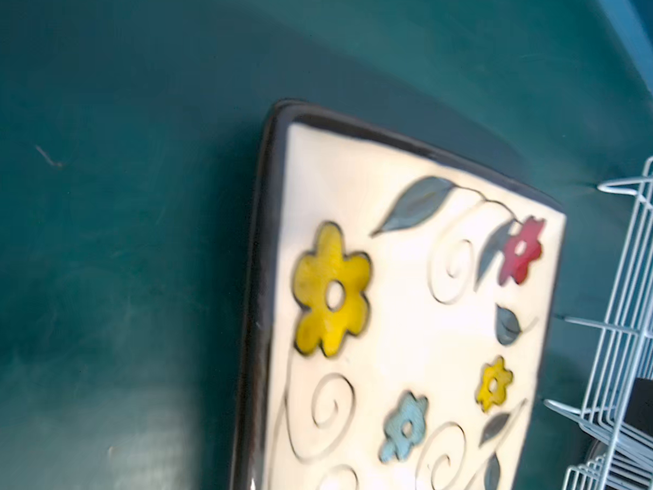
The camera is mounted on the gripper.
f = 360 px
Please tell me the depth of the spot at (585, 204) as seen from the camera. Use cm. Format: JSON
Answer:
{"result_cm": 30.1}
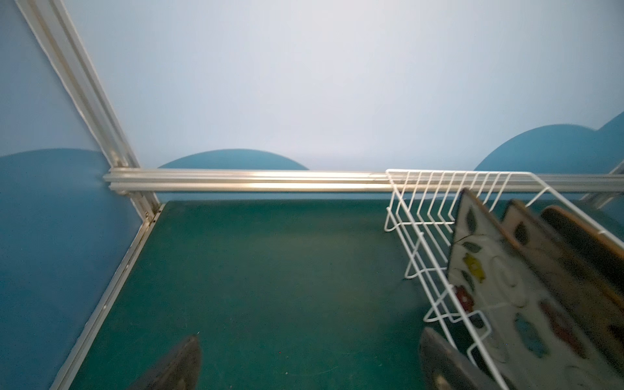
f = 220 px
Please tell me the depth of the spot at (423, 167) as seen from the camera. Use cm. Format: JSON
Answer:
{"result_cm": 50.9}
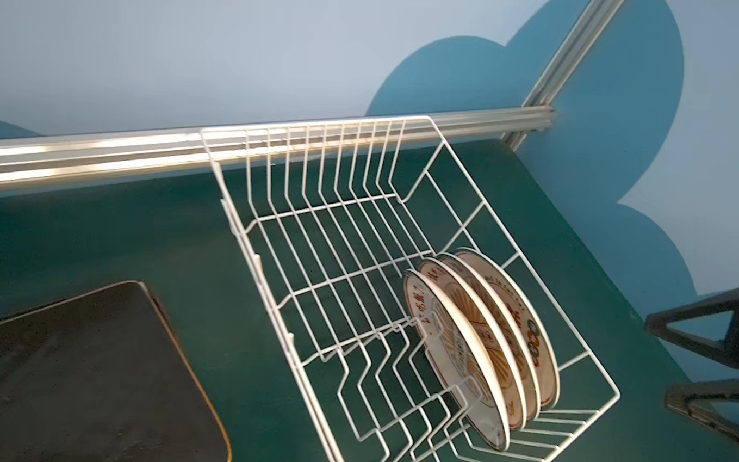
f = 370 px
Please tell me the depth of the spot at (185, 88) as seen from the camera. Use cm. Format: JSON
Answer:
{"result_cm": 44.5}
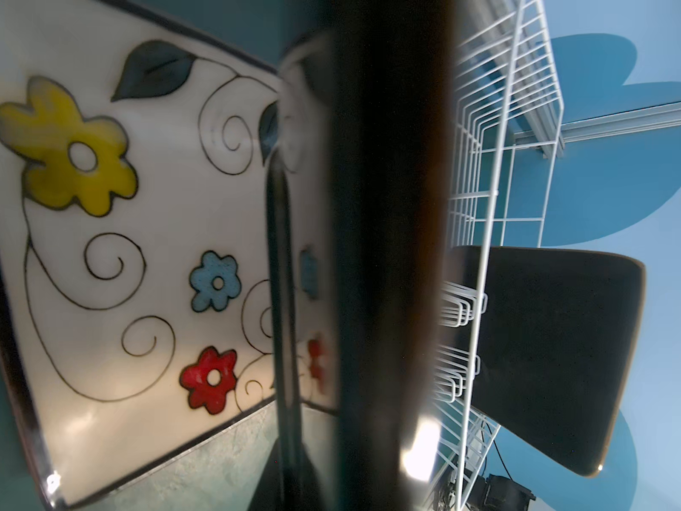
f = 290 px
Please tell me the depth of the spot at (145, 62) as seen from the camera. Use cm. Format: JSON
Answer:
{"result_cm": 13.7}
